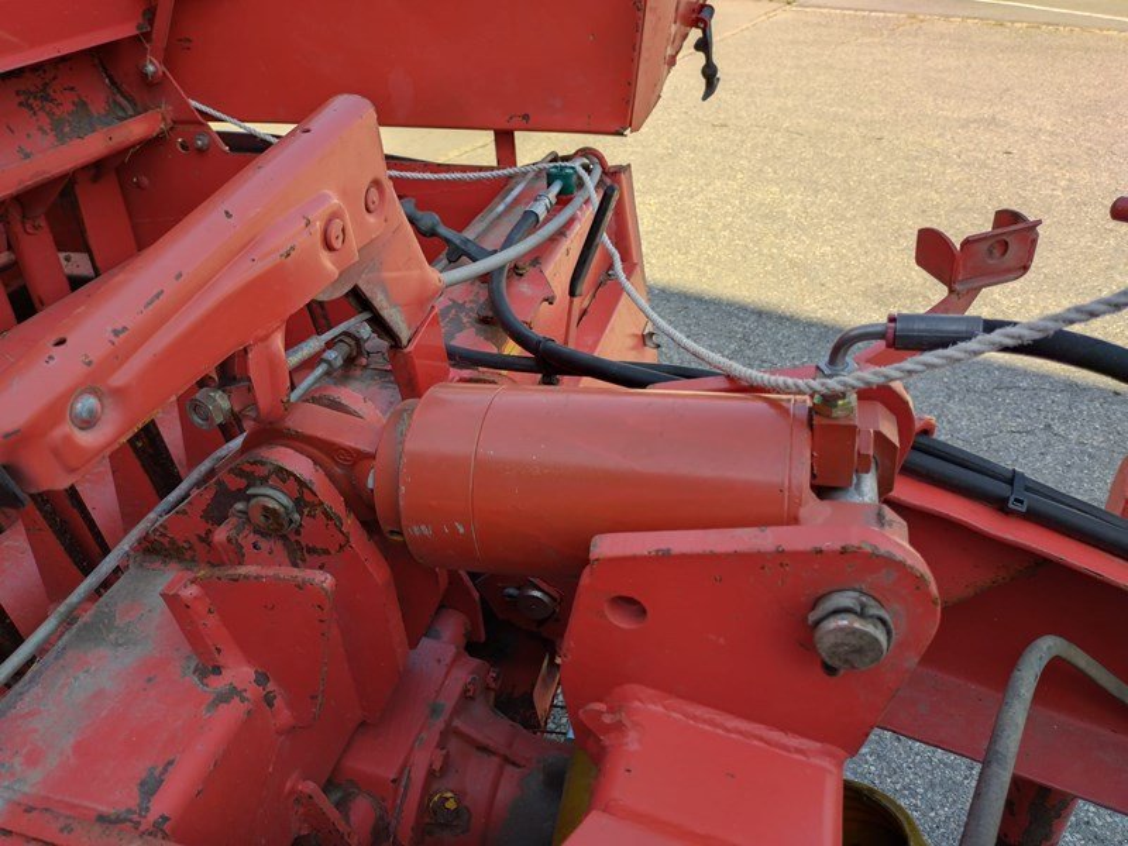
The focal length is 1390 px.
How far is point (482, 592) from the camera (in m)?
1.467
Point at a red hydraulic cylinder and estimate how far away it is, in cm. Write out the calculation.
Location: (583, 470)
Edges: (375, 487), (807, 453)
Span in the image = sqrt((807 - 375)^2 + (487 - 453)^2) = 433 px
Real span: about 33.2 cm
Distance = focal length * real span / span in the image = 1390 * 33.2 / 433 = 106.6 cm
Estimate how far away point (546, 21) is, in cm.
161.3
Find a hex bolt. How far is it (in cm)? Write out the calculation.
Location: (850, 630)
Edges: (817, 602), (884, 656)
Span in the image = sqrt((884 - 817)^2 + (656 - 602)^2) = 86 px
Real span: about 6.0 cm
Distance = focal length * real span / span in the image = 1390 * 6.0 / 86 = 97.0 cm
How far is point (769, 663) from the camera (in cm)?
102.8
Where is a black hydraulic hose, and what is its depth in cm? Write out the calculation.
Location: (537, 367)
Edges: (447, 353), (715, 372)
Span in the image = sqrt((715 - 447)^2 + (372 - 353)^2) = 269 px
Real span: about 27.6 cm
Distance = focal length * real span / span in the image = 1390 * 27.6 / 269 = 142.6 cm
